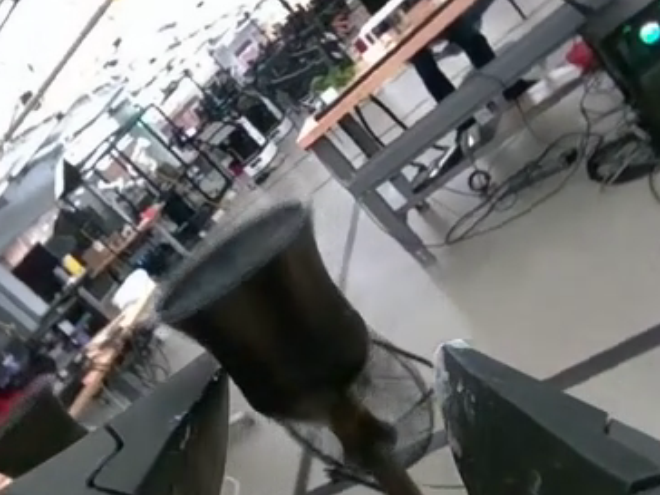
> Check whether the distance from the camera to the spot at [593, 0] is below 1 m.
No
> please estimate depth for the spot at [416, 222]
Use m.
3.04 m
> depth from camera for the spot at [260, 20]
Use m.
4.60 m
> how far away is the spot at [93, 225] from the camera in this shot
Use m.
4.57 m
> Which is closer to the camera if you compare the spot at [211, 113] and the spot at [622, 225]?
The spot at [622, 225]
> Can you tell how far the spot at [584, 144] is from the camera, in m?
2.50 m
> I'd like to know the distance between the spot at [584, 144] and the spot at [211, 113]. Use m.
3.06 m
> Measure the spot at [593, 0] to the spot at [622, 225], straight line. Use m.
0.86 m
